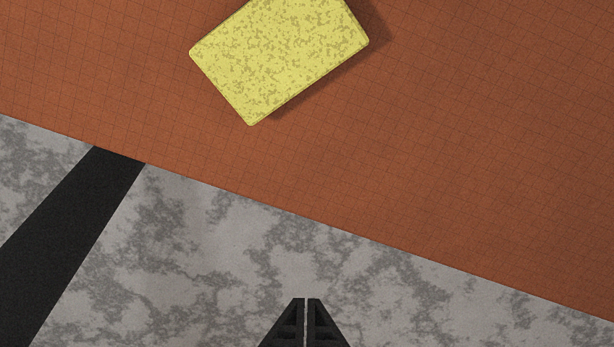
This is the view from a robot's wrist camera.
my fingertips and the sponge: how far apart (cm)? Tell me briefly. 20.8 cm, roughly.
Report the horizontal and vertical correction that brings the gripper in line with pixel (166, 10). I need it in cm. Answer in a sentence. Translate 9.0 cm left and 3.1 cm up.
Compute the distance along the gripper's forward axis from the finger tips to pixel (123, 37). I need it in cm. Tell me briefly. 23.0 cm or so.
